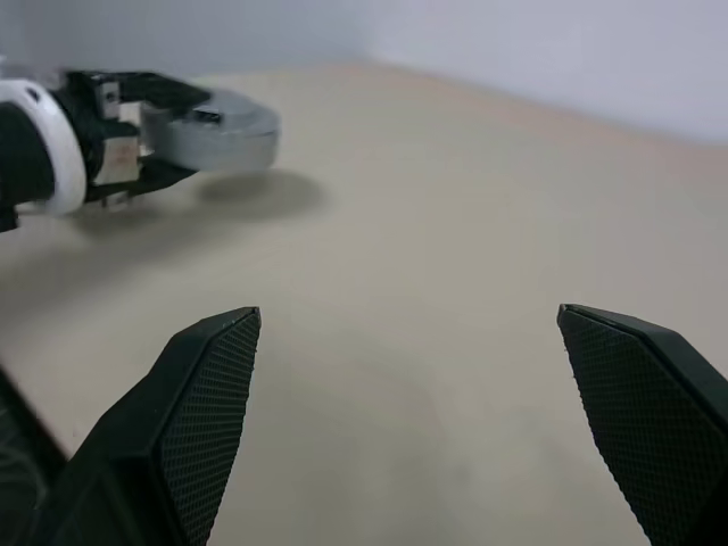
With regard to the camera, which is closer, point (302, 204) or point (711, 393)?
point (711, 393)

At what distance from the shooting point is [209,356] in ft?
0.24

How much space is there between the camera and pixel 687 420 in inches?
2.50

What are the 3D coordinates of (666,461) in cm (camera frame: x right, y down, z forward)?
(4.7, 2.9, 6.8)

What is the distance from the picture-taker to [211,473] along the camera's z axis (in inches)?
2.82

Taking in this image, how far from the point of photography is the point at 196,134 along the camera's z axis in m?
0.26

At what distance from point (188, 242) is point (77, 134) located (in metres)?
0.08

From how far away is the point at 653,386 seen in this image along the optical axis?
0.07m

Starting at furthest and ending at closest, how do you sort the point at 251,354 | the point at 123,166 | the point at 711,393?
the point at 123,166 > the point at 251,354 > the point at 711,393

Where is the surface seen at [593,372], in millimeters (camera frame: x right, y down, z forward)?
(46, 20, 87)

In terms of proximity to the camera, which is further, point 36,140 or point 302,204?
point 302,204

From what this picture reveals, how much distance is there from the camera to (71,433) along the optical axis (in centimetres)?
17.5

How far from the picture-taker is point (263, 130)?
11.21 inches

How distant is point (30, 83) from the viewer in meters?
0.21

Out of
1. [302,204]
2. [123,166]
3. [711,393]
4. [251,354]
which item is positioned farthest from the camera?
[302,204]

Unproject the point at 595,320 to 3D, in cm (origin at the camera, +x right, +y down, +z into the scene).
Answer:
(4.6, 0.9, 8.6)

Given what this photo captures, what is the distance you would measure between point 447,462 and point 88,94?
24.0 cm

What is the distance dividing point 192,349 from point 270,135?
24.0 centimetres

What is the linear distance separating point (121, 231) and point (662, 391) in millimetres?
289

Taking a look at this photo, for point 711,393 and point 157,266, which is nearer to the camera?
point 711,393

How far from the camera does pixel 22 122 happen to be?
0.667 ft

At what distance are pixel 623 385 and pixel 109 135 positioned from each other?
245 millimetres

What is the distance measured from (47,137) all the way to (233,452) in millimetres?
199
